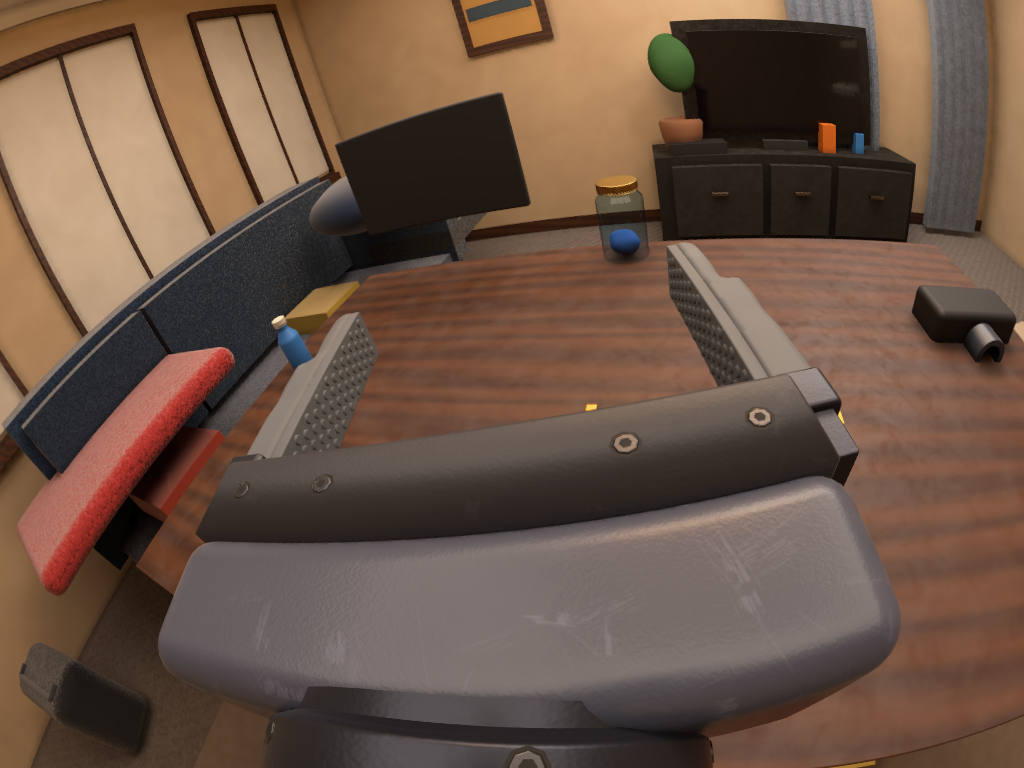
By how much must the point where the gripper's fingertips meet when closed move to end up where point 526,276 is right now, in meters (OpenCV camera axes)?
(0.028, -0.178, 0.688)

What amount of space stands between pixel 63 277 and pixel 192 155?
106.1 cm

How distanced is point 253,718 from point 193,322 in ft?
4.836

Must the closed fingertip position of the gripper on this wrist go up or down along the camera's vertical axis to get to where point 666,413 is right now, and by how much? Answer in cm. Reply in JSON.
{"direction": "down", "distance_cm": 3.4}

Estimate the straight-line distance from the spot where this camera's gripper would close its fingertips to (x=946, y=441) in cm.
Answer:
52.6

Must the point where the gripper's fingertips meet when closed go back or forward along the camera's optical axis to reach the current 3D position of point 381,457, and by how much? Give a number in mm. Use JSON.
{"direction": "back", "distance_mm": 81}

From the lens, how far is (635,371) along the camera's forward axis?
0.554m

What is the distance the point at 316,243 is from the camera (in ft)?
7.004

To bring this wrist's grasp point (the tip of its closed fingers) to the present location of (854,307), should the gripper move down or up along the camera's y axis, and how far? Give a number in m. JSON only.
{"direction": "up", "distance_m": 0.088}

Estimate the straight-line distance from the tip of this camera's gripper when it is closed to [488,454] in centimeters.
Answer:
9.5

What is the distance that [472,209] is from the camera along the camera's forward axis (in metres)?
0.873

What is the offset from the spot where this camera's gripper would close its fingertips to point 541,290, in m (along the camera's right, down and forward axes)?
(0.053, -0.138, 0.628)

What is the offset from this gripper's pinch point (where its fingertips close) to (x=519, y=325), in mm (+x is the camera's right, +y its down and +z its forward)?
(12, -64, 553)

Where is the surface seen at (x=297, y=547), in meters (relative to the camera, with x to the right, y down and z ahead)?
(-0.034, 0.026, 0.061)

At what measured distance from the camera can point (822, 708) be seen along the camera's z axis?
0.685 ft

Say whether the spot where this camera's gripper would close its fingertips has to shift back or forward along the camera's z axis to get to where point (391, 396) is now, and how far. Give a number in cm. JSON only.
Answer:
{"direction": "forward", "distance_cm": 48.9}

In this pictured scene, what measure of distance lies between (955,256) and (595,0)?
2.895m

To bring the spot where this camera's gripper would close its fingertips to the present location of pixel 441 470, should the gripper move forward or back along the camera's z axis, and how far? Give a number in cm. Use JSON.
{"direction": "back", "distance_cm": 8.7}

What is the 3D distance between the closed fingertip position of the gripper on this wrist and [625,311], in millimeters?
548

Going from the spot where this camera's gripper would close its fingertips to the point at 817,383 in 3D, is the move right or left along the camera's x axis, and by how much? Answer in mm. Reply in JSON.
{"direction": "right", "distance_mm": 60}
